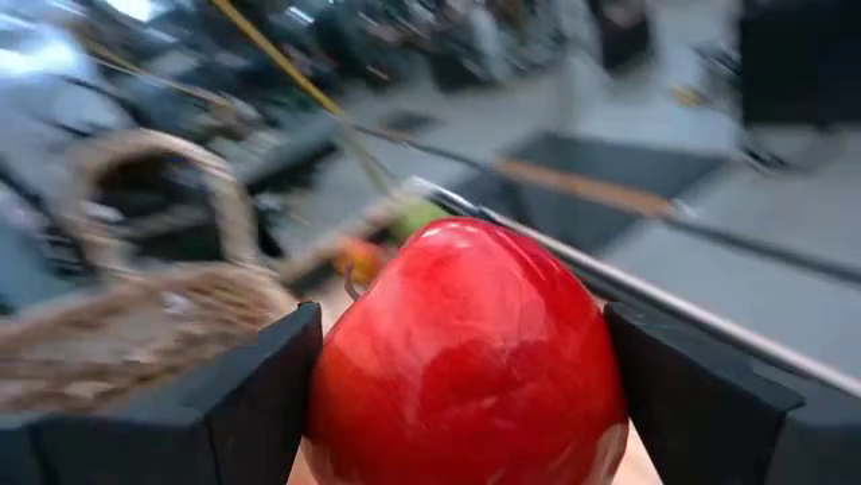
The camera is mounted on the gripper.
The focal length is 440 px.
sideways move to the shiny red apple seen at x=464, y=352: left 4 mm
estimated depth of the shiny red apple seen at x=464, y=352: 79 mm
